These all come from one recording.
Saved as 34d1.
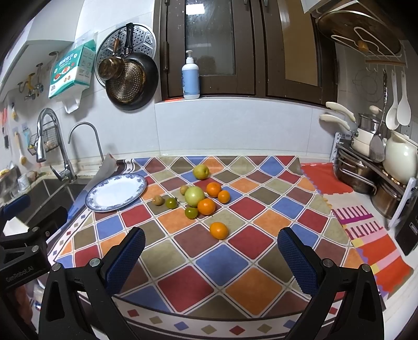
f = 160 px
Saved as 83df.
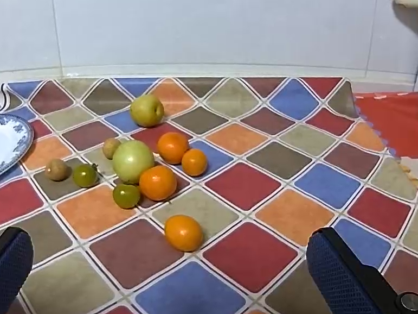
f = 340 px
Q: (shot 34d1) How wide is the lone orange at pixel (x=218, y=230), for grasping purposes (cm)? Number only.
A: 3.9
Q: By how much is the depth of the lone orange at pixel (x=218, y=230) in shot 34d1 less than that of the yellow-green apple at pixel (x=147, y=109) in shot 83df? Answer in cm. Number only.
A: 19.3
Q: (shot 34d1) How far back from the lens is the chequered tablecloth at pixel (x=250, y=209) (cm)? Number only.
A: 37.4
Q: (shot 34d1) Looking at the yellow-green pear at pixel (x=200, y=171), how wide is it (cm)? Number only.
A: 5.0
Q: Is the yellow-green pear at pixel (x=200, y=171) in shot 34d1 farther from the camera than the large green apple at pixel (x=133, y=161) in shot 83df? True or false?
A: True
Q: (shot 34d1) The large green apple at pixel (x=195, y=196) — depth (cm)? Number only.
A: 37.1
